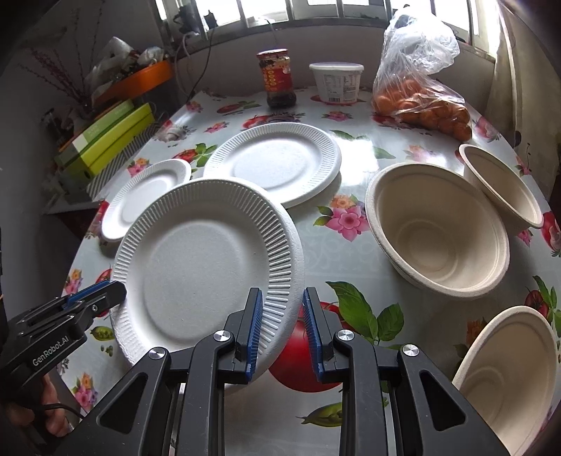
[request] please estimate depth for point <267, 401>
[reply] About 11.5 centimetres
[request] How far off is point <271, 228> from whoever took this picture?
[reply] About 14.3 centimetres
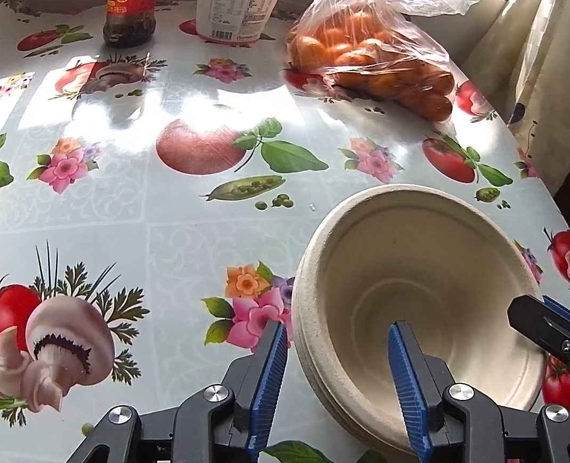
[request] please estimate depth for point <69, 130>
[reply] About 21.6 centimetres
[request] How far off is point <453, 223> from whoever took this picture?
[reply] About 16.4 centimetres
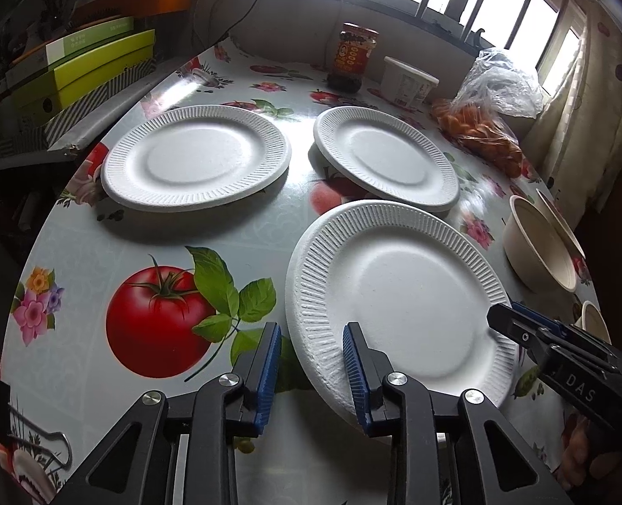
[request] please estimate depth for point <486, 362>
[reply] About 13.4 centimetres
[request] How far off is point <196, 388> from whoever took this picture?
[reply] About 10.6 centimetres
